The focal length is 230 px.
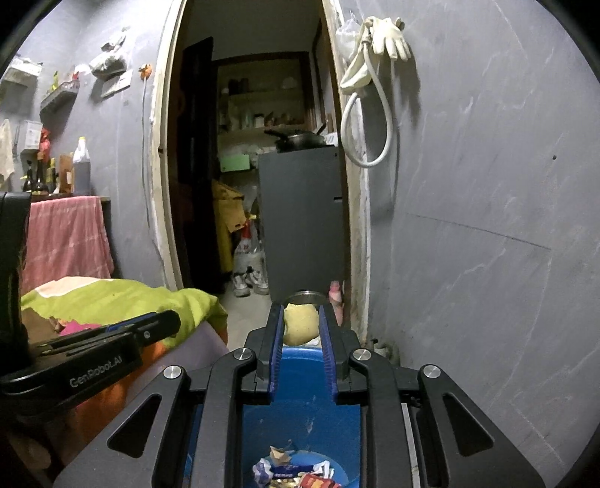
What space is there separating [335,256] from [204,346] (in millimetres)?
961

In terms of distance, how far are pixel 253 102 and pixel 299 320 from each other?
86.23 inches

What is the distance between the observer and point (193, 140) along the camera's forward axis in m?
1.359

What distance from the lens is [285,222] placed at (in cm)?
112.0

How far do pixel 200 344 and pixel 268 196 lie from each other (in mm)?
884

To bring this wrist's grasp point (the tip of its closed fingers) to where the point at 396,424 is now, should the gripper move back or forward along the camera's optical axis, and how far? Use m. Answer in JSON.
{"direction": "back", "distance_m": 0.084}

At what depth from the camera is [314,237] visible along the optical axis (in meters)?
1.157

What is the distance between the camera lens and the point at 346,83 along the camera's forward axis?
22.13 inches

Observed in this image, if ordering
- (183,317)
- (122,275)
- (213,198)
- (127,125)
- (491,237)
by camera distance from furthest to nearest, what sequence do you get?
(213,198) > (122,275) > (127,125) > (491,237) > (183,317)

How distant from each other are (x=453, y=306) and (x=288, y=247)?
826mm

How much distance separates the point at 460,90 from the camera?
1.015 feet

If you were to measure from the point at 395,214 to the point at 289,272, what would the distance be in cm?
62.1

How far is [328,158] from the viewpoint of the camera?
108.7cm

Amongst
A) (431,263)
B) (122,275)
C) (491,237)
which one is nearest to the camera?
(491,237)

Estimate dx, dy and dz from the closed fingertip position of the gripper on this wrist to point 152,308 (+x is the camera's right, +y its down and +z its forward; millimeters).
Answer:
(-182, 36, 112)

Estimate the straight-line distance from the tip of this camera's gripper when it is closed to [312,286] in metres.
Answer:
1.090

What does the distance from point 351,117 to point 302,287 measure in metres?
0.845

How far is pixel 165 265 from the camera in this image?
75.2 cm

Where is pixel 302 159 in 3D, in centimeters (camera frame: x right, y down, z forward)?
(2.5, -44.2, 106.6)

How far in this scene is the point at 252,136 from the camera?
1.834 metres

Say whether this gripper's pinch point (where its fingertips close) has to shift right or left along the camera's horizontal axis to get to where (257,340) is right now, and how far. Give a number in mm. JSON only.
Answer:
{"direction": "left", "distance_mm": 18}

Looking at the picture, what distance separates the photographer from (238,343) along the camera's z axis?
99.5 cm

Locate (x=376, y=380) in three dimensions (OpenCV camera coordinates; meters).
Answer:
(0.026, 0.043, 0.064)

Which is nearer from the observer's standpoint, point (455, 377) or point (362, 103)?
point (455, 377)

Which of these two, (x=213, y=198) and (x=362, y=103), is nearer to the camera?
(x=362, y=103)

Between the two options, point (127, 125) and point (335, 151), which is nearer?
point (127, 125)

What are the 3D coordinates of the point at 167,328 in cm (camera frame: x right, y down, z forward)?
(-9.5, 5.7, 14.1)
